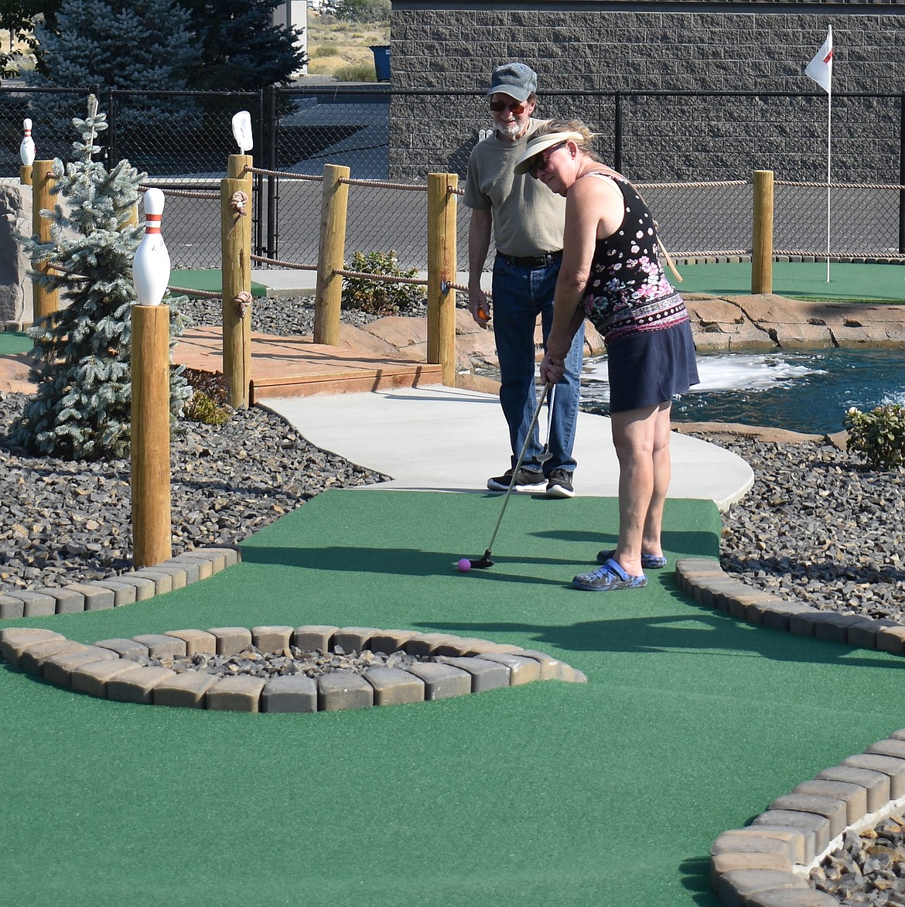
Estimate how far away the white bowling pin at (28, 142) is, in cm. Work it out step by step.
Opposite edges: (27, 118), (27, 166)
Real size ≈ 38.3 cm
Apparent size = 166 - 118 = 48 px
Focal length ≈ 2720 px
Distance from the camera = focal length × real size / apparent size = 2720 × 38.3 / 48 = 2170.3 cm
